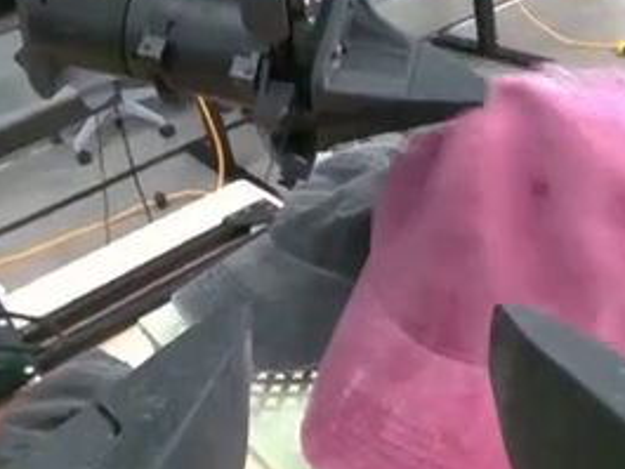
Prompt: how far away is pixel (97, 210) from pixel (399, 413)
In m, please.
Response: 2.84

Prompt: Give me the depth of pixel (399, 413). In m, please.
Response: 0.34

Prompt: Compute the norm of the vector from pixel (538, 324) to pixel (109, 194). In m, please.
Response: 3.17

